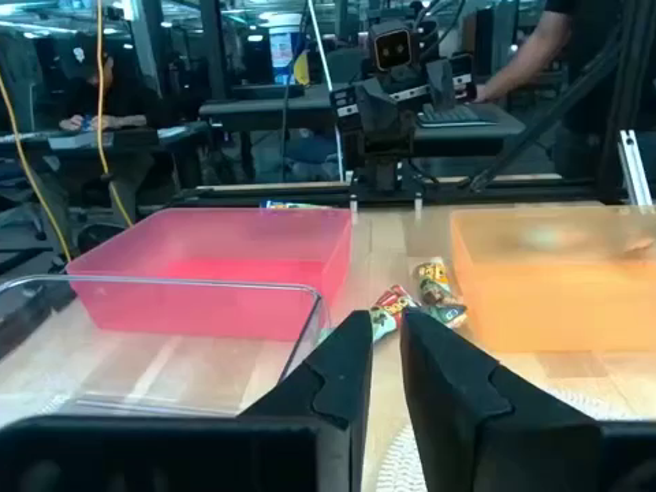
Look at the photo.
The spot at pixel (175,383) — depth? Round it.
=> The camera is separated from the spot at pixel (175,383) by 14 inches.
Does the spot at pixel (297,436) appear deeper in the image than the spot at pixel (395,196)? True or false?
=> false
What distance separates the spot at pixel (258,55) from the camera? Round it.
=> The spot at pixel (258,55) is at a depth of 44 inches.
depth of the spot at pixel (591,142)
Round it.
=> Looking through the camera, the spot at pixel (591,142) is about 29 inches away.
